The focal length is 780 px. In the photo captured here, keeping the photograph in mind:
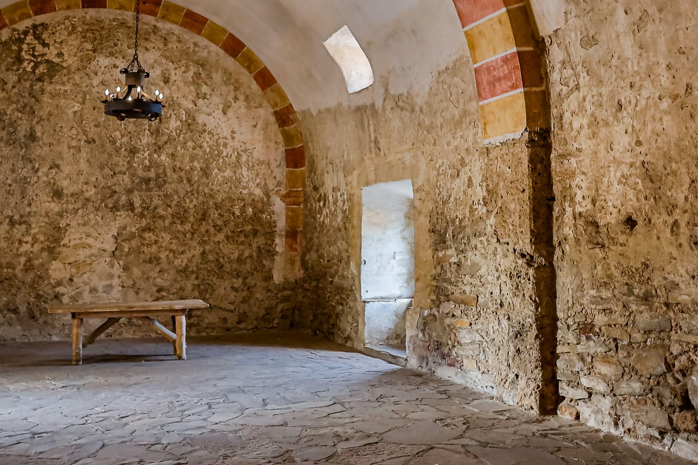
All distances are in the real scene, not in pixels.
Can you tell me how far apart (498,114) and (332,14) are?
2.73m

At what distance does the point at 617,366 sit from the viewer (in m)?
4.66

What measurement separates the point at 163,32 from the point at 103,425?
21.0 feet

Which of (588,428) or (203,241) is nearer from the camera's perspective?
(588,428)

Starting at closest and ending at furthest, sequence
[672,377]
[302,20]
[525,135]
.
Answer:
[672,377] → [525,135] → [302,20]

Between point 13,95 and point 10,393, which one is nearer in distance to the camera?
point 10,393

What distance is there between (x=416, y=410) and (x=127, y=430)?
72.2 inches

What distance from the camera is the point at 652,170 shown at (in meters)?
4.36

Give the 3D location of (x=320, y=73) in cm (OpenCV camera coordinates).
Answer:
(-33, -183, 872)

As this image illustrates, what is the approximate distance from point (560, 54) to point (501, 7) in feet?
1.76

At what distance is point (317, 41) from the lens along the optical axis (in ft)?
27.1

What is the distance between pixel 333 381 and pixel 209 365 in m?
1.49

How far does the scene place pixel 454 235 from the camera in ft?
20.6

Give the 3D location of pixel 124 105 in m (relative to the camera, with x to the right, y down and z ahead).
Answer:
(-2.18, -1.25, 7.48)

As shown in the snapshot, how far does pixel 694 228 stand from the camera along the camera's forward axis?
4.11 m

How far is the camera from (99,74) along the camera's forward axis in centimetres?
976

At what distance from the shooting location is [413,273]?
322 inches

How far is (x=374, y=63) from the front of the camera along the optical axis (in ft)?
24.6

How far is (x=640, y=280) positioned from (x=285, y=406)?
2.47 metres

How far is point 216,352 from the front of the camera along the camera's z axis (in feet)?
27.4

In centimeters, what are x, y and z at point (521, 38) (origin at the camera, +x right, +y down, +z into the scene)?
(117, -133, 520)

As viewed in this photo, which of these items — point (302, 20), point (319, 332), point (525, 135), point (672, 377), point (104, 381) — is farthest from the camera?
point (319, 332)

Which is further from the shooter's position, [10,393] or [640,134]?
[10,393]
